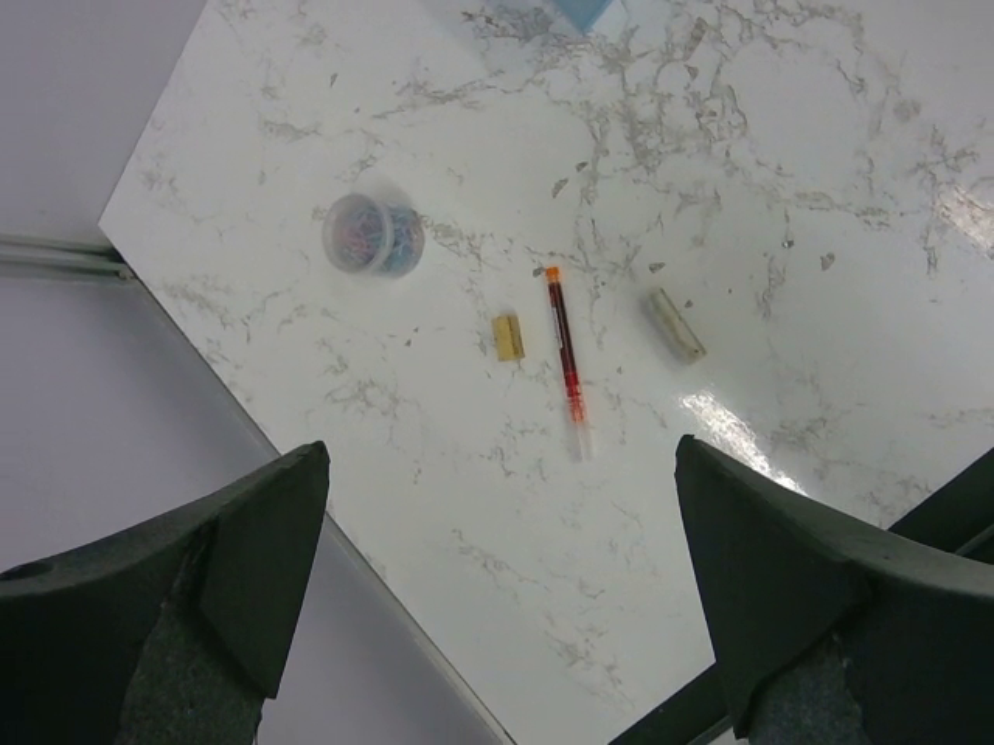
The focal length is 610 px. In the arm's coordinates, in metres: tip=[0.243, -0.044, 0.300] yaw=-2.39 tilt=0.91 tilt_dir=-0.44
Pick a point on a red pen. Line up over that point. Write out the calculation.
Red pen: at (575, 395)
Spot straight below the gripper: (690, 380)
Gap right in the image ≈ -0.078 m
Gap up in the image ≈ -0.012 m
Image right, in the arm's axes = (cos(yaw), sin(yaw)) = (cos(-2.39), sin(-2.39)) = (-0.731, -0.683)
Image up, in the arm's axes = (-sin(yaw), cos(yaw)) = (0.683, -0.731)
Move = gap right × image right + gap up × image up = -0.078 × (-0.731, -0.683) + (-0.012) × (0.683, -0.731) = (0.049, 0.062) m
New position = tip + move = (0.243, -0.044) + (0.049, 0.062) = (0.292, 0.018) m
Distance to move = √(0.049² + 0.062²) = 0.079 m
Lined up to begin with (within 0.02 m)? 0.079 ≥ 0.02, so no
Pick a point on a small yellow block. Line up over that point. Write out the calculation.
Small yellow block: at (505, 325)
Spot straight below the gripper: (690, 380)
Gap right in the image ≈ -0.127 m
Gap up in the image ≈ 0.038 m
Image right, in the arm's axes = (cos(yaw), sin(yaw)) = (cos(-2.39), sin(-2.39)) = (-0.731, -0.683)
Image up, in the arm's axes = (-sin(yaw), cos(yaw)) = (0.683, -0.731)
Move = gap right × image right + gap up × image up = -0.127 × (-0.731, -0.683) + 0.038 × (0.683, -0.731) = (0.119, 0.059) m
New position = tip + move = (0.243, -0.044) + (0.119, 0.059) = (0.362, 0.015) m
Distance to move = √(0.119² + 0.059²) = 0.133 m
Lined up to begin with (within 0.02 m)? 0.133 ≥ 0.02, so no
